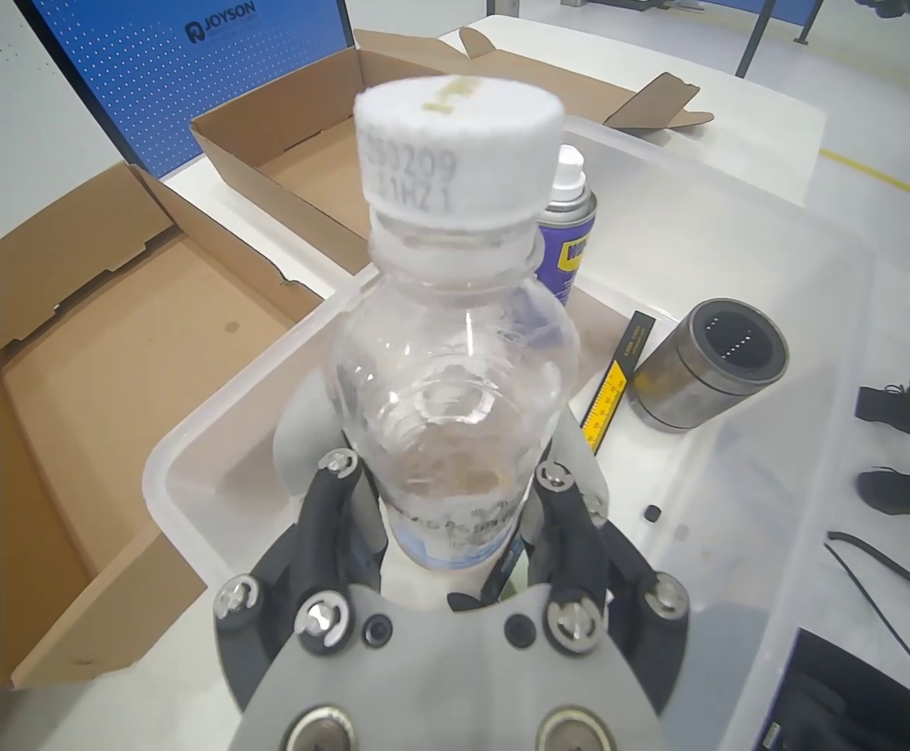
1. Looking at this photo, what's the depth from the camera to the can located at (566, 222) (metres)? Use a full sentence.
From where the picture was taken, the can located at (566, 222) is about 0.166 m away.
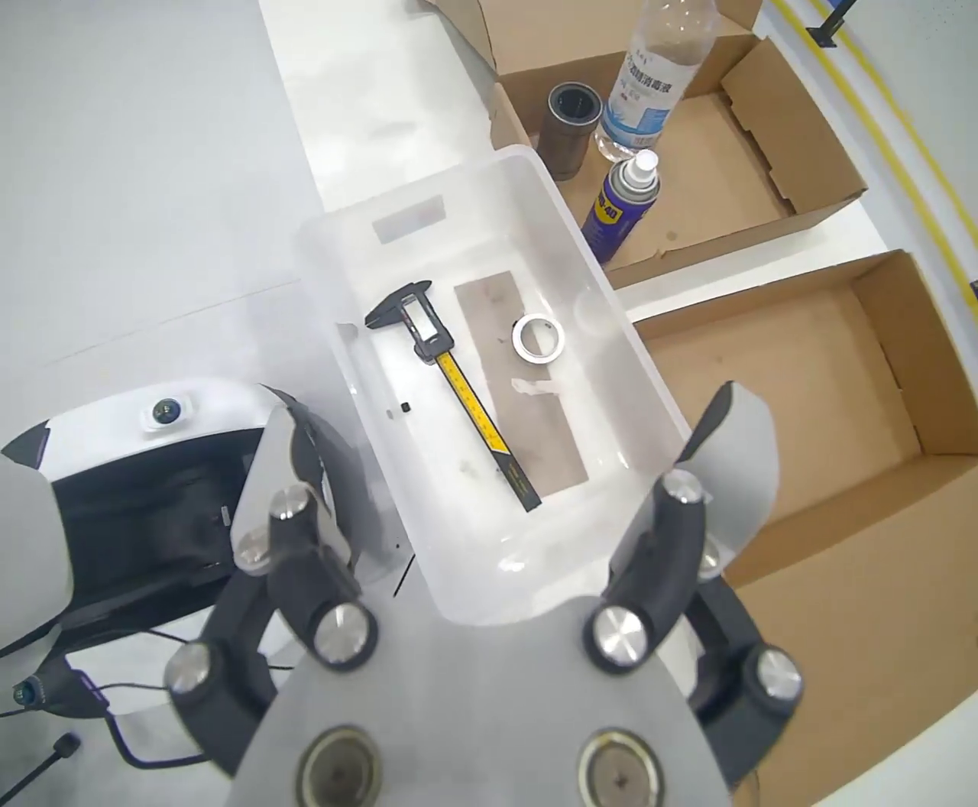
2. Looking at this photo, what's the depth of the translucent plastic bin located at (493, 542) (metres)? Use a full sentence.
From where the picture was taken, the translucent plastic bin located at (493, 542) is about 0.316 m away.
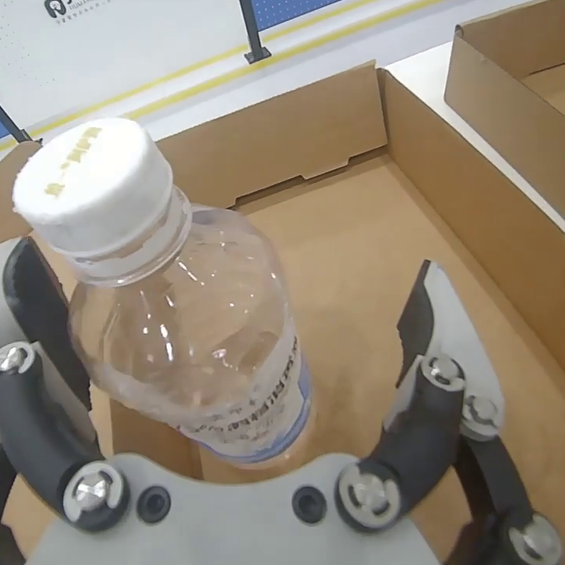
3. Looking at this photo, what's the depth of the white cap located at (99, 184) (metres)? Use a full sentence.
From where the picture was taken, the white cap located at (99, 184) is about 0.070 m away.
